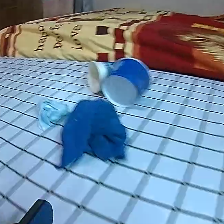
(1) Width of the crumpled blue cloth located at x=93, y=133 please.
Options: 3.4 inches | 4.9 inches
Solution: 3.4 inches
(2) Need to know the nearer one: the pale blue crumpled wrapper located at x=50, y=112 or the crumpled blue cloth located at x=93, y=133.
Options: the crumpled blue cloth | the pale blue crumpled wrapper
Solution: the crumpled blue cloth
